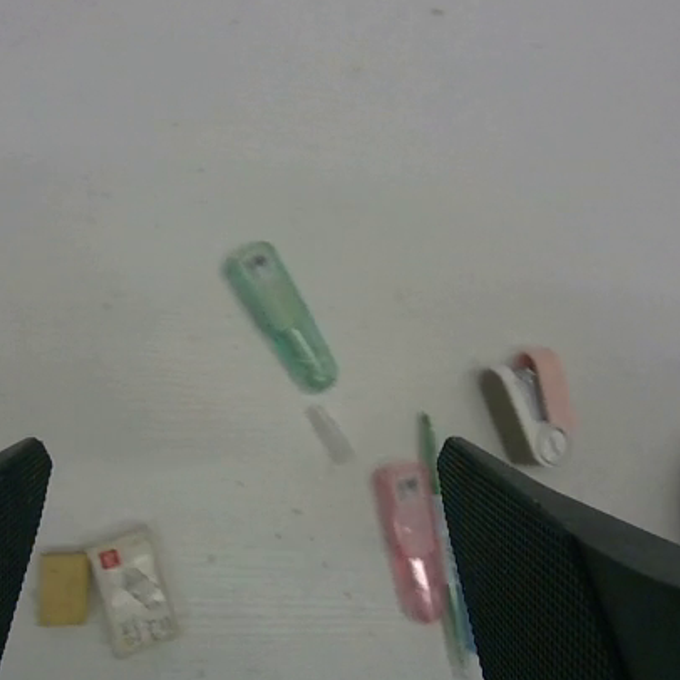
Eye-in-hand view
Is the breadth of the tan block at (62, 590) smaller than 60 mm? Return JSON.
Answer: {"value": true}
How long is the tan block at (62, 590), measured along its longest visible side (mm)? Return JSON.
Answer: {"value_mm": 34}
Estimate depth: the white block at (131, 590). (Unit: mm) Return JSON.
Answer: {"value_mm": 304}
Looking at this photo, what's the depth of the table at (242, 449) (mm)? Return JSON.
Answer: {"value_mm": 340}
